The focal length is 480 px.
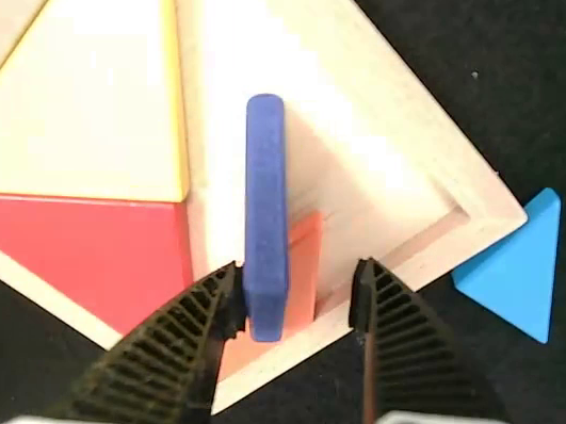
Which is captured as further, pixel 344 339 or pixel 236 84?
pixel 344 339

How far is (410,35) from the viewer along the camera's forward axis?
0.355ft

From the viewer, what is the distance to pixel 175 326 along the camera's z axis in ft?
0.340

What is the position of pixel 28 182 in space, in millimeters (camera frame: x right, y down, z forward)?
(-68, -8, 130)

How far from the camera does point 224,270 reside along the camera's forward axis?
12.3cm

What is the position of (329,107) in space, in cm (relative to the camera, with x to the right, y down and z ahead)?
(1.1, -2.5, 11.7)

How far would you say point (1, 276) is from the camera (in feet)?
0.488

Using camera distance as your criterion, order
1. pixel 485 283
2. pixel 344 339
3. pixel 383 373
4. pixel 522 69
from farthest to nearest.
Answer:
pixel 344 339
pixel 485 283
pixel 522 69
pixel 383 373

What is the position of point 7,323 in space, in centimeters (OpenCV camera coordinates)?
(-9.1, 3.7, 16.2)

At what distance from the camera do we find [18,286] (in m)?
0.150

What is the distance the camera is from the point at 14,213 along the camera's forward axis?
136mm

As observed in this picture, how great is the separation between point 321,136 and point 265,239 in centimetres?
3.0

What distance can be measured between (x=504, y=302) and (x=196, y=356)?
0.087 metres

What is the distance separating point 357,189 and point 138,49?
0.063m

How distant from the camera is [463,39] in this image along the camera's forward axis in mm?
108

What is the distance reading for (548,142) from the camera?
0.117m

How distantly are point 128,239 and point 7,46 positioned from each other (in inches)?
2.18

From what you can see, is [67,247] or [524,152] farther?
[67,247]

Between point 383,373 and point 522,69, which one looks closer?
point 383,373

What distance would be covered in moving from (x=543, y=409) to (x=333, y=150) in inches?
4.73

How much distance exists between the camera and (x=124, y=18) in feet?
0.356

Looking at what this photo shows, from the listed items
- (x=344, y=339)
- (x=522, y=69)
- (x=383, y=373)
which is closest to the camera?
(x=383, y=373)

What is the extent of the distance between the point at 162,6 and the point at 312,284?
0.262 ft
